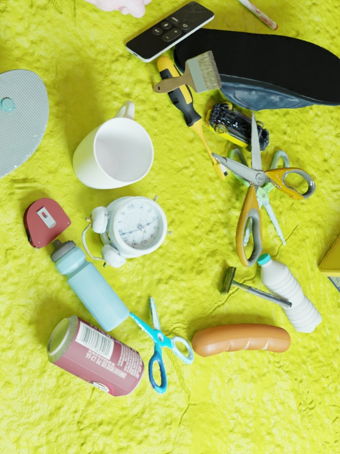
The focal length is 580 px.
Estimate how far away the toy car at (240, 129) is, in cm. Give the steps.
Edge pixels: (209, 111), (268, 145)
True span parallel to the image plane ~ 10.2 cm
Apparent span = sqrt((268 - 209)**2 + (145 - 111)**2) = 68 px
Distance from the camera = focal length * true span / apparent span = 580 * 10.2 / 68 = 87.0 cm
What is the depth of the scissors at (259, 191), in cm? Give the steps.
Edge pixels: (240, 149), (244, 246)
True span parallel to the image plane ~ 14.8 cm
Apparent span = sqrt((244 - 240)**2 + (246 - 149)**2) = 97 px
Distance from the camera = focal length * true span / apparent span = 580 * 14.8 / 97 = 88.5 cm
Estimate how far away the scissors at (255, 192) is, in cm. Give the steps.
Edge pixels: (236, 252), (313, 180)
True span parallel to the image plane ~ 15.5 cm
Apparent span = sqrt((313 - 236)**2 + (252 - 180)**2) = 105 px
Distance from the camera = focal length * true span / apparent span = 580 * 15.5 / 105 = 85.6 cm
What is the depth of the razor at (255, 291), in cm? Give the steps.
Edge pixels: (221, 288), (292, 304)
True span parallel to the image plane ~ 10.5 cm
Apparent span = sqrt((292 - 221)**2 + (304 - 288)**2) = 73 px
Distance from the camera = focal length * true span / apparent span = 580 * 10.5 / 73 = 83.4 cm
